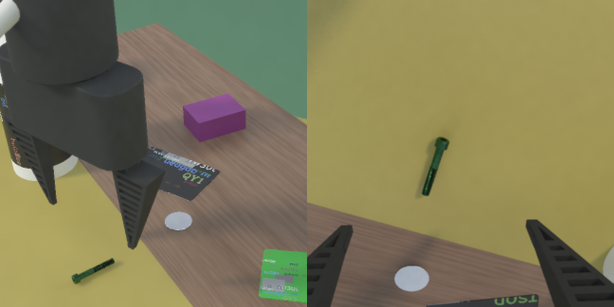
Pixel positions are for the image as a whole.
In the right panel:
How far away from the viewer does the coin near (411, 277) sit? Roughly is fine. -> 9 inches
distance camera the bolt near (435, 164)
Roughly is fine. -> 7 inches
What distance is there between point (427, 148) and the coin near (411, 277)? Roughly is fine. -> 4 inches
